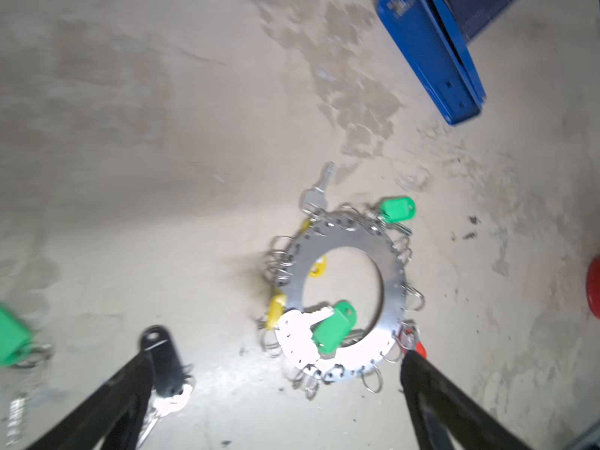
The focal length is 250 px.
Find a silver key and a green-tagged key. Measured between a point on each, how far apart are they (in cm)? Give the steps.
Silver key: pixel (314, 202), depth ≈ 23.1 cm
Green-tagged key: pixel (332, 330), depth ≈ 22.8 cm
Gap in the image plane ≈ 11.0 cm
Depth gap = 23.1 - 22.8 = 0.3 cm
Distance = sqrt(gap in the image plane^2 + depth gap^2) = sqrt(11.0^2 + 0.3^2) = 11.0 cm
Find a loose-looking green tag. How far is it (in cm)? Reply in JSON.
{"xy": [397, 210], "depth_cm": 25.6}
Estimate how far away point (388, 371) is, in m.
0.251
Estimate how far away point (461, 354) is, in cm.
28.5
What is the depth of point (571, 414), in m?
0.348
